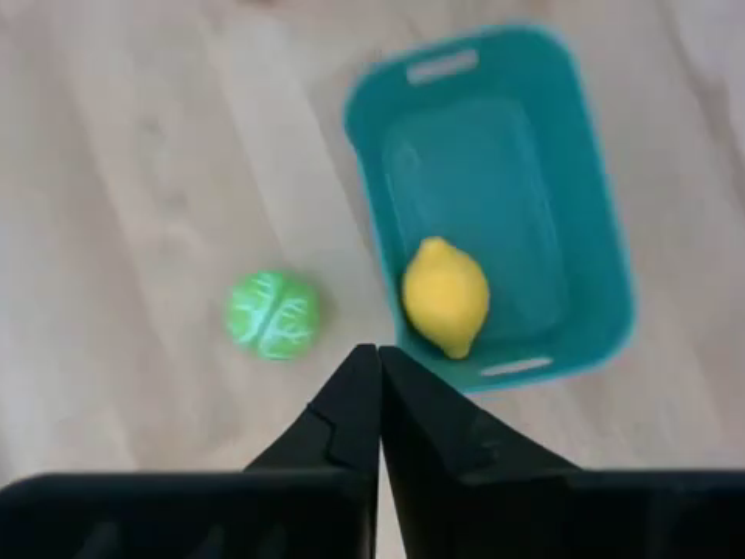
Q1. Is the light green ball's width under 3 in? True or false?
A1. true

Q2. the depth at the light green ball? Reply in plain English.
A2. Along the camera's viewing axis, the light green ball is 10.2 in out.

